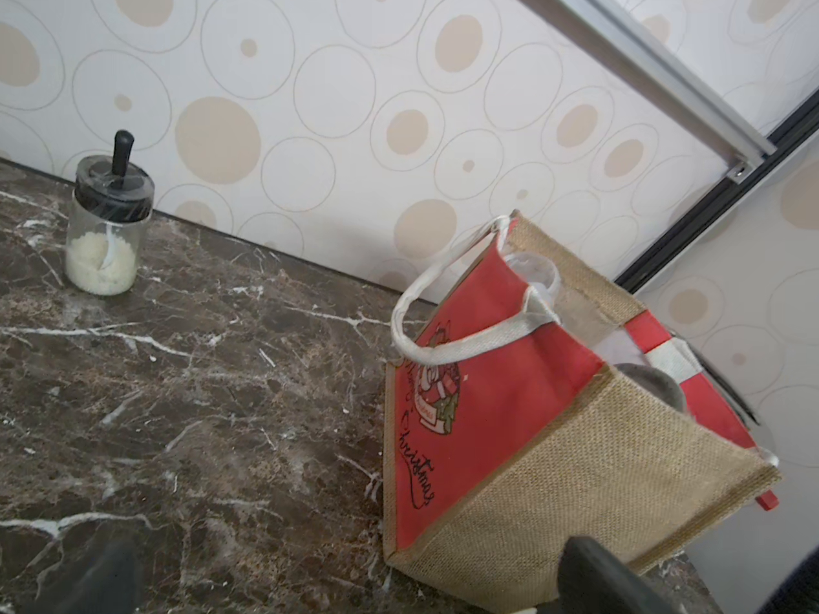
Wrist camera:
Prompt: Of the gripper's right or left sides in the wrist camera view, which one lacks the white handle?
Response: left

Prompt: Which side of centre would the white handle appear on in a copy of this photo wrongly mirrored left-to-right once, right or left?
Response: left

